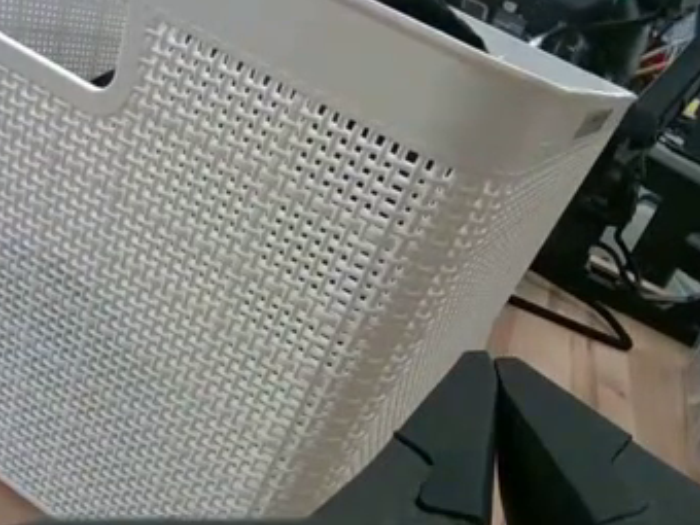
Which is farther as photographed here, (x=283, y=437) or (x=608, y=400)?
(x=608, y=400)

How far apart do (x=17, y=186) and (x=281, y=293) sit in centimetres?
7.9

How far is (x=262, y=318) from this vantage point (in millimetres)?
171

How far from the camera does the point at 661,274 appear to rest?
0.773m

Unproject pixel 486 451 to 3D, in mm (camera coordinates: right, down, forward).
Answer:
(15, 20, 71)

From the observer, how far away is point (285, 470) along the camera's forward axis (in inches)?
7.29

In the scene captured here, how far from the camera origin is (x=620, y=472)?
64 millimetres

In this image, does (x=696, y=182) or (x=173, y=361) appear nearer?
(x=173, y=361)

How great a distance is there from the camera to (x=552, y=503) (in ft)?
0.226

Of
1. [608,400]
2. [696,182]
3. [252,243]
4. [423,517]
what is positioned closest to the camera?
[423,517]

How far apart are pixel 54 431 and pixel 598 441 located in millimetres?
188

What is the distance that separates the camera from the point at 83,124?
175 millimetres

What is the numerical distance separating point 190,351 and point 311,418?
0.036 metres

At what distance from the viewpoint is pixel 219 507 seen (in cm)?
19.9

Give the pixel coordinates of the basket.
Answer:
[324,281]

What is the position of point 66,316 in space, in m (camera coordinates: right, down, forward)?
(-0.077, 0.015, 0.194)

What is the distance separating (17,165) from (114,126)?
0.109 feet

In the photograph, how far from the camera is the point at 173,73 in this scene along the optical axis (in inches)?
6.44
